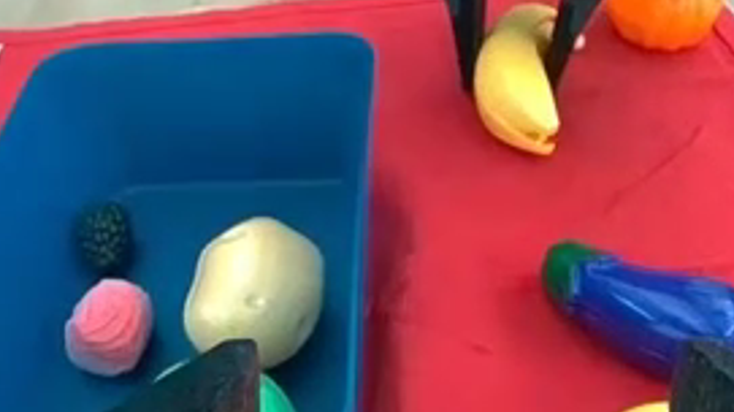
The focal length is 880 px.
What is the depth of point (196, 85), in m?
0.34
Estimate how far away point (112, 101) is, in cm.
34.5
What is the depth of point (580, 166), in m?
0.36
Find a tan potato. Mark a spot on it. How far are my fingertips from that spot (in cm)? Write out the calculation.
Where the fingertips would meet: at (474, 385), depth: about 11.0 cm
Tan potato: at (255, 299), depth: about 27.4 cm
Ahead = object depth - fingertip depth = 27.4 - 11.0 = 16.4 cm
Right of the fingertips: about -5.3 cm
Down from the fingertips: about 0.2 cm
Total distance = sqrt(ahead^2 + right^2 + down^2) = sqrt(16.4^2 + (-5.3)^2 + 0.2^2) = 17.2 cm
